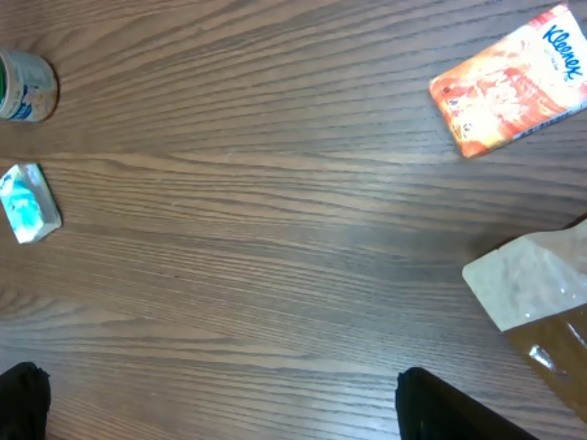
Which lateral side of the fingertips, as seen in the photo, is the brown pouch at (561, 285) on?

right

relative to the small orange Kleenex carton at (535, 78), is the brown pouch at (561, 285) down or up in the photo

down

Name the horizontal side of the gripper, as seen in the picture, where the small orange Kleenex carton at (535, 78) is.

right

